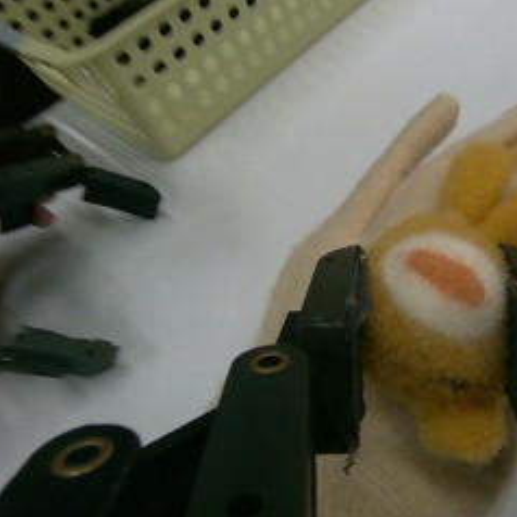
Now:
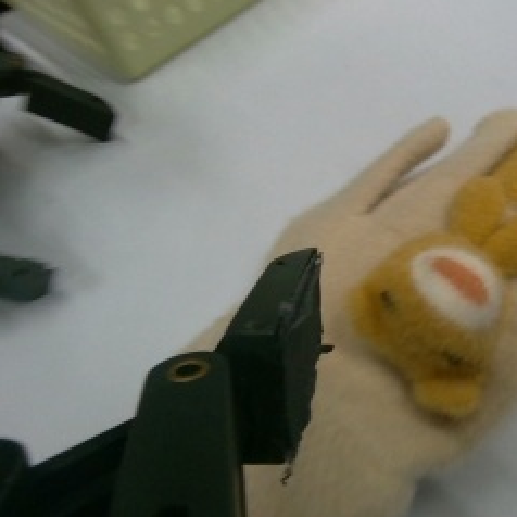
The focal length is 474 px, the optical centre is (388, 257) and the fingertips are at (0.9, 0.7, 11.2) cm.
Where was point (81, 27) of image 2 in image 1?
[127, 119]
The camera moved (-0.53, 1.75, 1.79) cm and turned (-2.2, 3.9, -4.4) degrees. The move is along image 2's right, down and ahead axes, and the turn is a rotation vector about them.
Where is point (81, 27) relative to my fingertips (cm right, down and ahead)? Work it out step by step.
Same point in image 1: (127, 119)
Lens distortion: small
Corrected for the turn = (127, 119) rotated by (2.2, -3.9, 4.4) degrees = (92, 71)
Parallax in y = 71 − 27 = 44 px
Pixels from centre = 71 − 257 = -186 px
Depth = (focal length × move down − pixels from centre × move ahead) ÷ parallax = (474 × 1.75 − (-186) × 1.79) ÷ 44 = (829.5 − (-332.94)) ÷ 44 = 1162.44 ÷ 44 = 26.4 cm
Right of the camera ≈ -17.3 cm
Down from the camera ≈ -13.0 cm
Offset = (right, down, depth) − fingertips = (-17.3, -13.0, 26.4) − (0.9, 0.7, 11.2) = (-18.2, -13.7, 15.2) cm
If I closed now, would that point be between the fingertips? no
